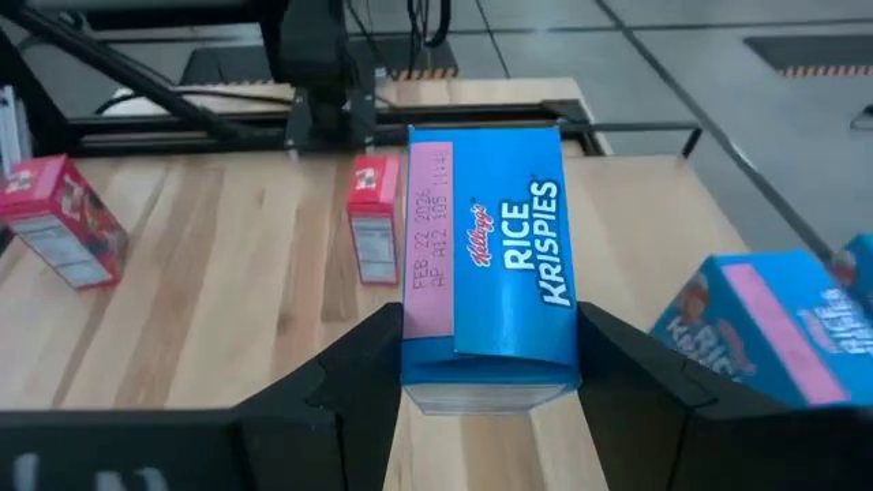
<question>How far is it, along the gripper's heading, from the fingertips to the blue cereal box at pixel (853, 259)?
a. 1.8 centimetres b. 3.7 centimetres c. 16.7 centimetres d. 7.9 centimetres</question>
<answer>d</answer>
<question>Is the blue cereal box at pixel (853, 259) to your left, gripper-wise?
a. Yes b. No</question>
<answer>b</answer>
